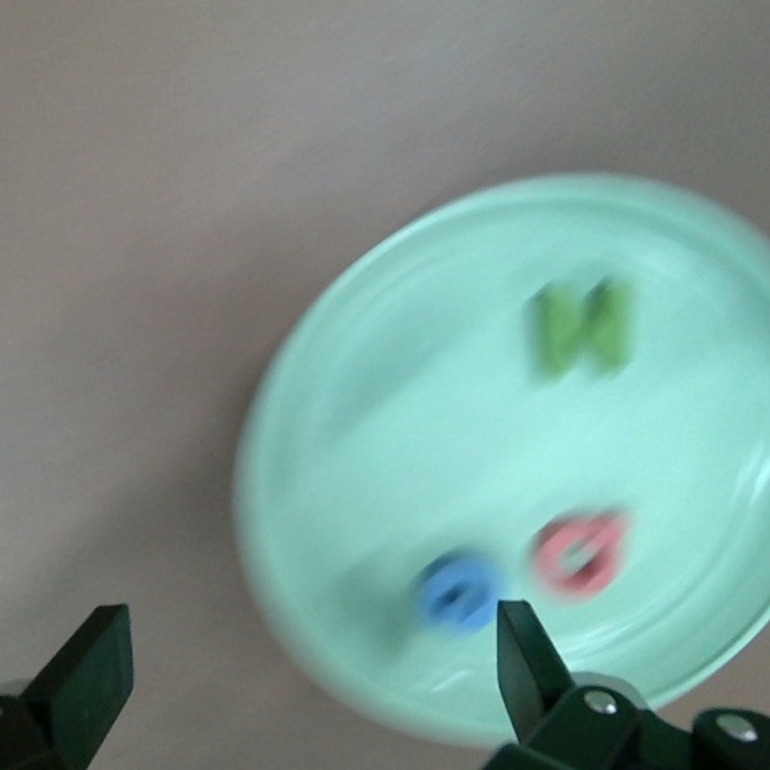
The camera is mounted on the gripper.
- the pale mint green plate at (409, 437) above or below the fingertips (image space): above
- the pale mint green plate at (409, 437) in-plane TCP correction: right: 3.1 centimetres; up: 3.5 centimetres
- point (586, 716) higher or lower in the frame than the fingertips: lower
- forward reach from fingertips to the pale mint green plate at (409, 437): 6.2 centimetres
